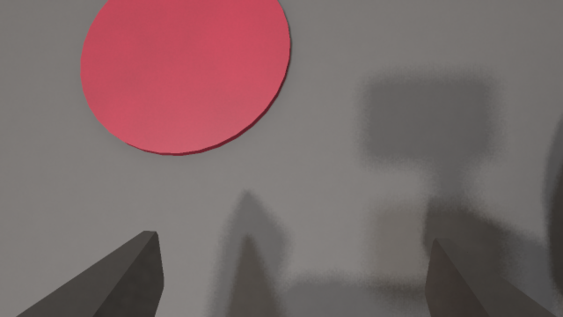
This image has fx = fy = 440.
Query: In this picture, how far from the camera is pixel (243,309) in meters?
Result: about 0.172 meters
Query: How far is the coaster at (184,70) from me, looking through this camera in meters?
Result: about 0.199 meters
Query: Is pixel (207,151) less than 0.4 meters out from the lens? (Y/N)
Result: Y
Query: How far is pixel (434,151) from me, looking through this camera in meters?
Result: about 0.180 meters
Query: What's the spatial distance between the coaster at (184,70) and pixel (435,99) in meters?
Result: about 0.110 meters
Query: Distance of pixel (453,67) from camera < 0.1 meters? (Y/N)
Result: N
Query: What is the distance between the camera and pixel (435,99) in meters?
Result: about 0.186 meters
